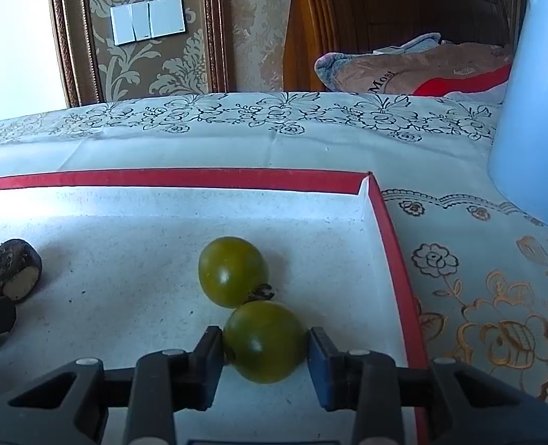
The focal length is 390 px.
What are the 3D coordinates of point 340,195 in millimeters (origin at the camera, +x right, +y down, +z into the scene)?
(42, -17, 246)

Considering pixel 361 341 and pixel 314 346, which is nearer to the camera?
pixel 314 346

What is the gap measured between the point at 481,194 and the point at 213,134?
0.26 m

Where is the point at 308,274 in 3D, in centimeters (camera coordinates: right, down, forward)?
(1.9, 2.8, 21.3)

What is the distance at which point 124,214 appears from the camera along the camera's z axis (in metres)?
0.26

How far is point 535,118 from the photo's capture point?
0.25m

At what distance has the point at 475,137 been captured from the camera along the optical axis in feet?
1.27

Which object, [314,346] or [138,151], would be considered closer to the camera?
[314,346]

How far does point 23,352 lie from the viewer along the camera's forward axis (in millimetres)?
165

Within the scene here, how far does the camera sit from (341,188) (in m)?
0.24

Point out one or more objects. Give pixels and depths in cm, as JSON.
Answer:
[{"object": "green tomato", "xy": [266, 342], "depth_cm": 12.6}]

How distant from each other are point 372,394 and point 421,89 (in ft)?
3.00

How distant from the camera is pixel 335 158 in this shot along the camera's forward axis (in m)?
0.34

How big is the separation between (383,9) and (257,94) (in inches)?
37.20

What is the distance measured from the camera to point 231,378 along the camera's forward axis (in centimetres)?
15.9

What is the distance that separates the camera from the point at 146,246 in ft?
0.77

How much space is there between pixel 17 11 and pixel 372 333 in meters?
0.86

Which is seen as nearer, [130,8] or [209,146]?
[209,146]
